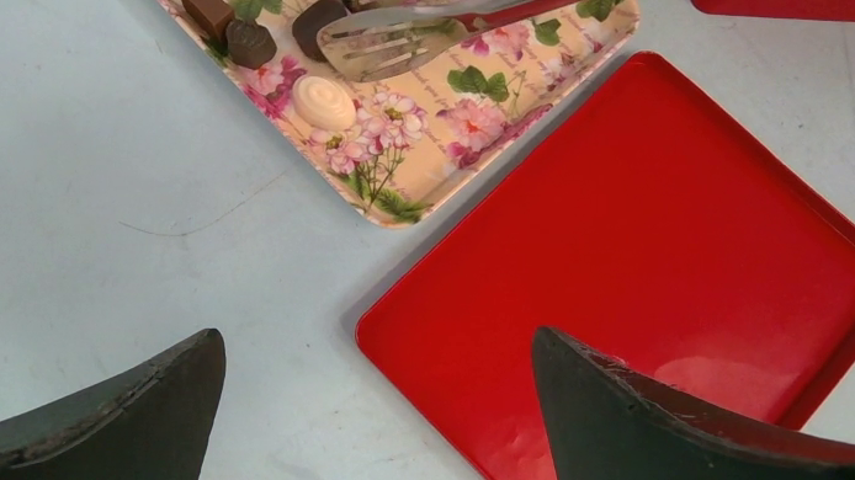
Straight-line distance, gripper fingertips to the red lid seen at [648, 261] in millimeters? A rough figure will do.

210

